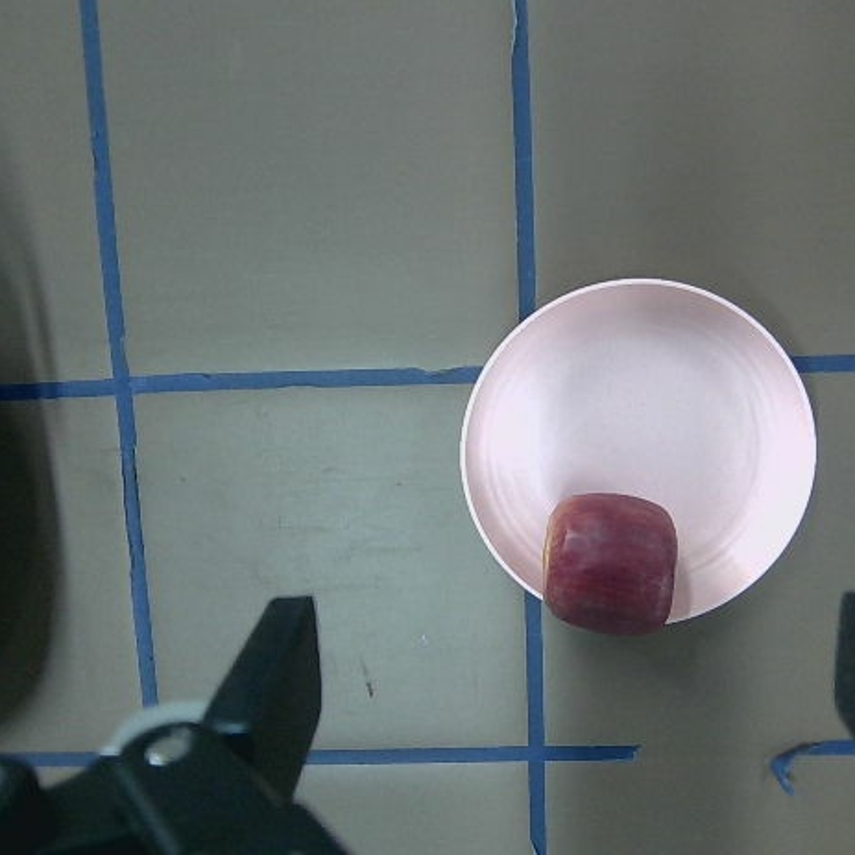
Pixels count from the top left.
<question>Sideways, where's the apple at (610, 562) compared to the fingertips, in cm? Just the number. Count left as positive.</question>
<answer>-3.1</answer>
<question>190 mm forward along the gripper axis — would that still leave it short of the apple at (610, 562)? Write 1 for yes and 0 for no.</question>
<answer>1</answer>
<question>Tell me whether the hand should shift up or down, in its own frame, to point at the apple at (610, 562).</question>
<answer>down</answer>
